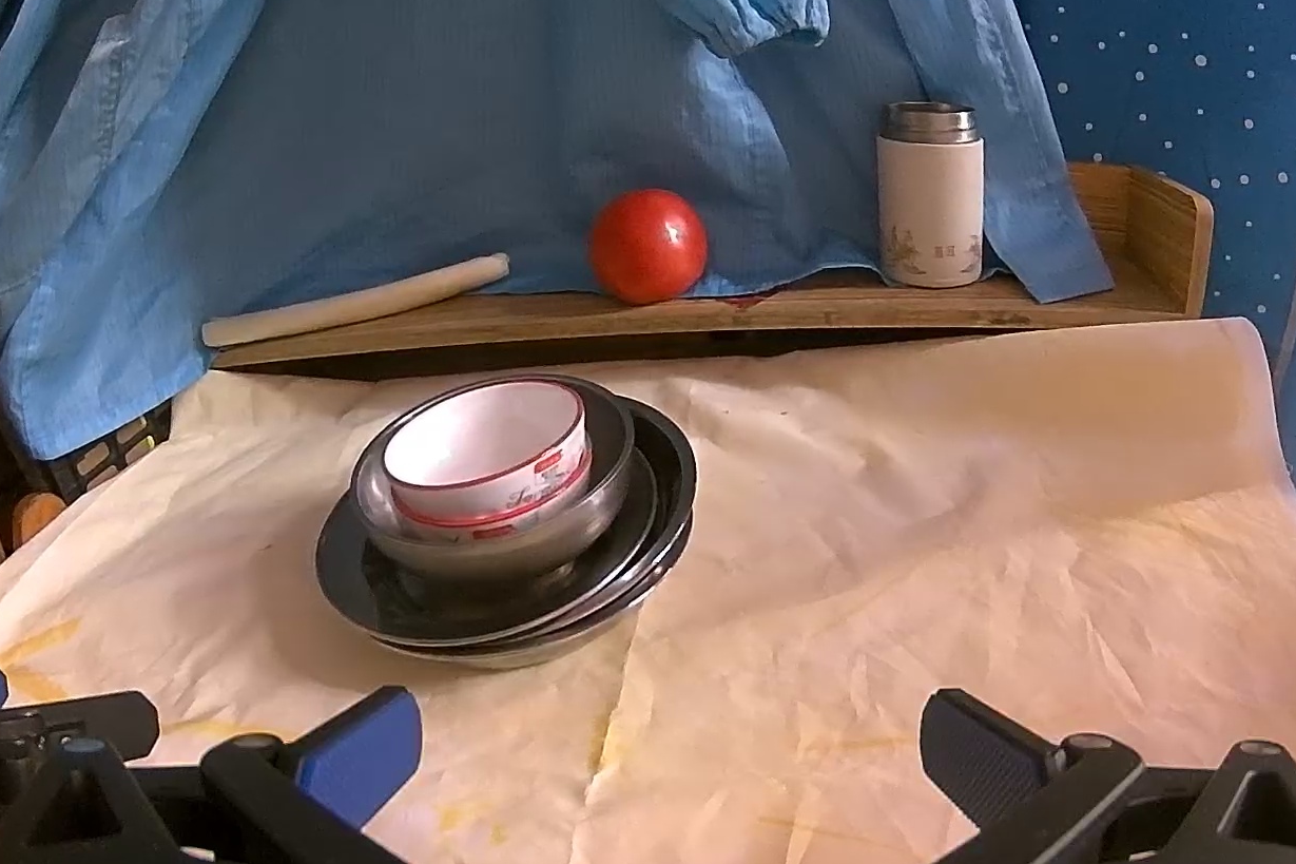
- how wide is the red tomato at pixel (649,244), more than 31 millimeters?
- Yes.
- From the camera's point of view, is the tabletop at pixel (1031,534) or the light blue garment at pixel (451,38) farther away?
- My answer is the light blue garment.
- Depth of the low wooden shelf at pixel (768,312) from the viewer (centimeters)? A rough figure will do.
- Estimated at 42 centimeters.
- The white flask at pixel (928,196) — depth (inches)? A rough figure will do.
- The camera is 16 inches from the white flask at pixel (928,196).
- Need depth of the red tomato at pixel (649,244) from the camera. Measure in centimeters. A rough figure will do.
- About 42 centimeters.
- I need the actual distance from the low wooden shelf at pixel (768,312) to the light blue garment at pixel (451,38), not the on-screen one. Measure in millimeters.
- They're about 267 millimeters apart.
